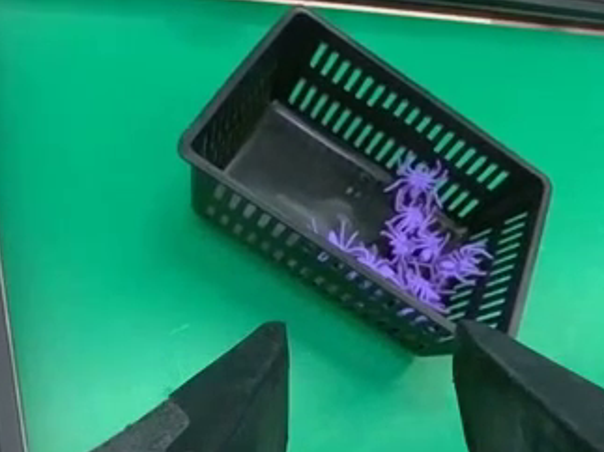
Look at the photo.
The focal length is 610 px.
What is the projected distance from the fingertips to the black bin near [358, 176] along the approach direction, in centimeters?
21.4
